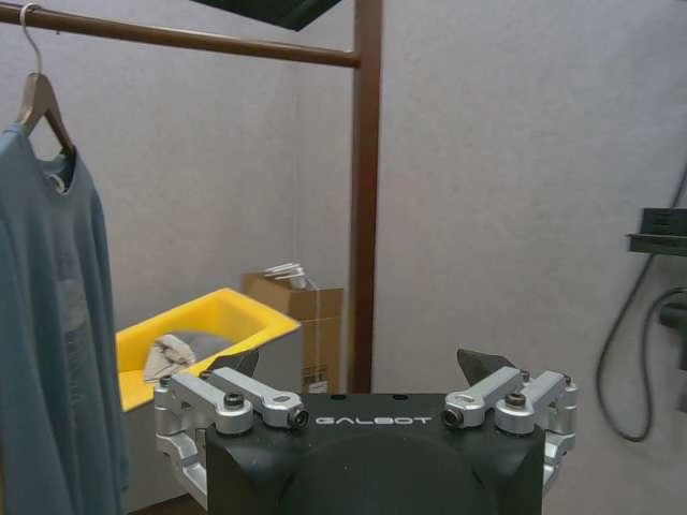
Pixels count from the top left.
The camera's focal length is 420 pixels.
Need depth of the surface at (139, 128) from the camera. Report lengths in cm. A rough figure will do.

161 cm

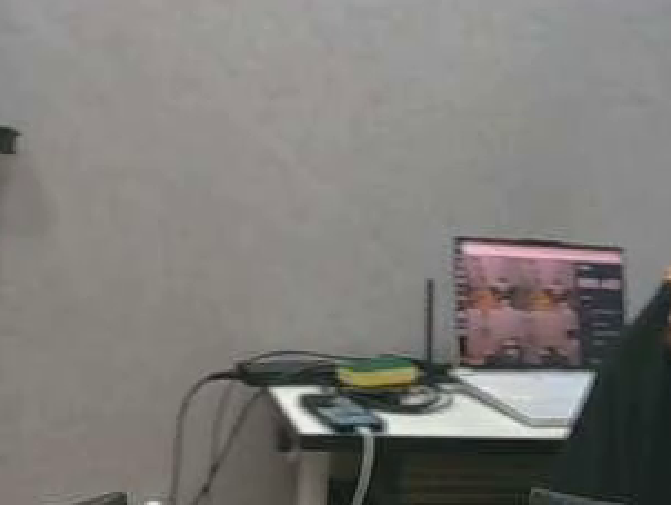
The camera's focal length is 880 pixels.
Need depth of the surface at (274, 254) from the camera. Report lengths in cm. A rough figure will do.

163 cm

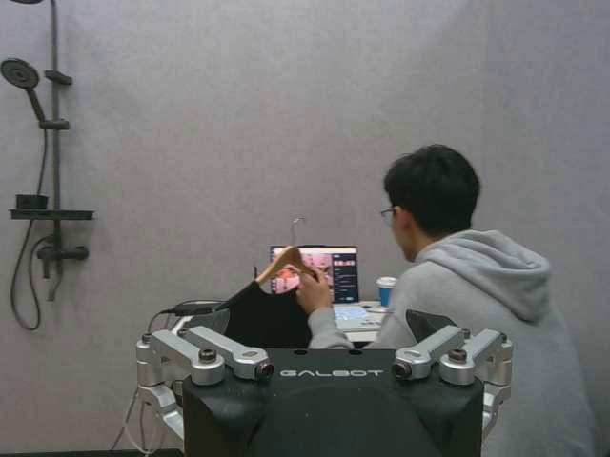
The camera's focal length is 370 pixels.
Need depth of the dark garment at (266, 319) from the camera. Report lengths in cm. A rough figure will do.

85 cm

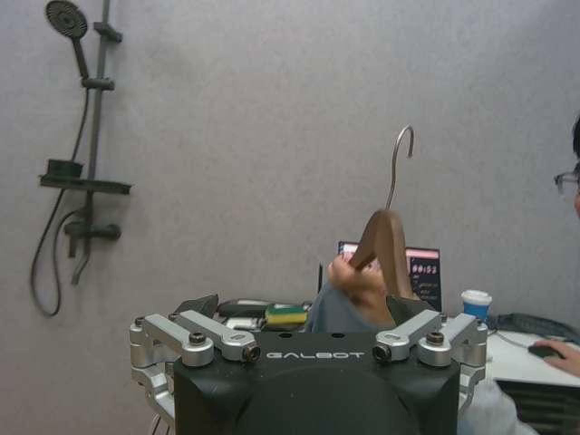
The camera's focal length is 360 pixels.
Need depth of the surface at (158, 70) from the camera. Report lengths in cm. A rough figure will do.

130 cm

